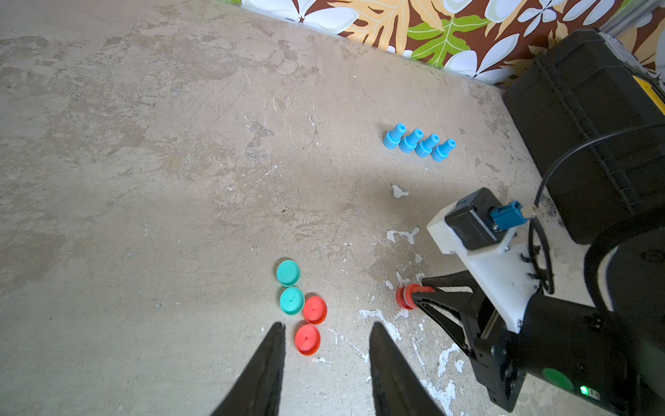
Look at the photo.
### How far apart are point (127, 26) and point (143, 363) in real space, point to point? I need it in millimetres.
384

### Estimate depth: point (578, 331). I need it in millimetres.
150

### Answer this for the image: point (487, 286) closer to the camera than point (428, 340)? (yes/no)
yes

